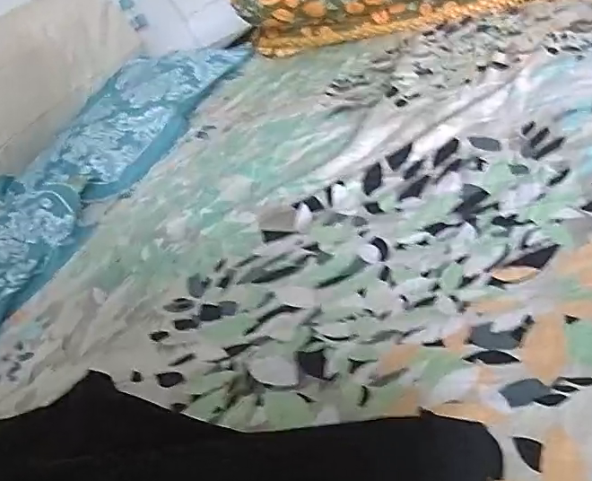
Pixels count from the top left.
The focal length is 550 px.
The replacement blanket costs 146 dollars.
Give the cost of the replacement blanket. 146 dollars
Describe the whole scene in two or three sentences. A bed or similar soft surface is covered with a pale sheet printed with leaf-like shapes in green, black, grey and orange. Blue patterned fabric items that look like pillows lie along the left side, and an orange and green patterned item with a gold edge sits at the top. A black shape fills part of the bottom edge.
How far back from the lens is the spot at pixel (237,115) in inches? approximately 42.9 inches
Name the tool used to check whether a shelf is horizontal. A spirit level
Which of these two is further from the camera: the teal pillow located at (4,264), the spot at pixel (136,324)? the teal pillow located at (4,264)
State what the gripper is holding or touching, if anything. Nothing that can be seen
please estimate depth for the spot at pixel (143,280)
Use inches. approximately 25.4 inches
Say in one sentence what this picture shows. The picture shows a leaf-patterned sheet spread over what looks like a bed, with blue patterned pillows to one side.
